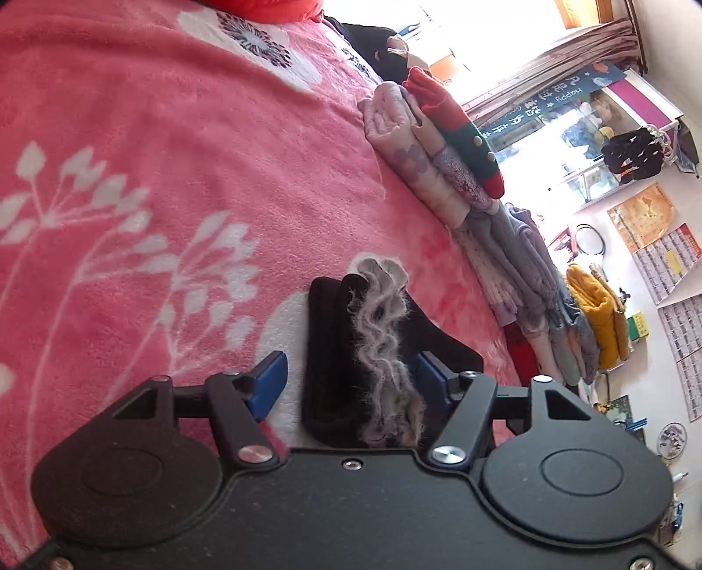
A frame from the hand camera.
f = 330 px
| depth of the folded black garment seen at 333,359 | 0.161 metres |
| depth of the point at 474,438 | 0.065 metres |
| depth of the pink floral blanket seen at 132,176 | 0.118 metres |
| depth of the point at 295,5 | 0.336 metres |
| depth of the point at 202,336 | 0.126 metres |
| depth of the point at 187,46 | 0.166 metres |
